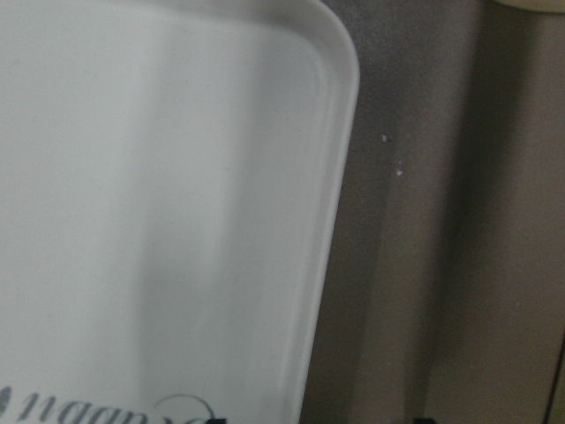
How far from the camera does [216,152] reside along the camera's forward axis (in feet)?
0.532

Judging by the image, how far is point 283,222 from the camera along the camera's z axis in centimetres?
16.1

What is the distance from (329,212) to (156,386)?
9.5 centimetres

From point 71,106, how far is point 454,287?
0.168 meters

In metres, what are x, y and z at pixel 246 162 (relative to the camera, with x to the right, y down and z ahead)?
(-0.015, -0.019, 0.162)

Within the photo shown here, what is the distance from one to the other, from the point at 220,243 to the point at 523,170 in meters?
0.125

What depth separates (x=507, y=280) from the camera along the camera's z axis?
161 mm

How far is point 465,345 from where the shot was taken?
159mm

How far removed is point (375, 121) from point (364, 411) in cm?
11.3

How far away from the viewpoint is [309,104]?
0.164m

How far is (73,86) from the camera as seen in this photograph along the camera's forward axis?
163 mm

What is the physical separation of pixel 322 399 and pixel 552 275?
0.338 feet

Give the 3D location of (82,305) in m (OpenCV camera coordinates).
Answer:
(-0.078, 0.037, 0.158)

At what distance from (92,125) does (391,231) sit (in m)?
0.126

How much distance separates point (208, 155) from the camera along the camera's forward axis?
0.162m

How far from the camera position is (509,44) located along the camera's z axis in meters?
0.167

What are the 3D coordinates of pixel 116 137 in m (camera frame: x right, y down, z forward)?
(-0.066, -0.029, 0.162)

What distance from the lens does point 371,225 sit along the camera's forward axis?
6.36 inches
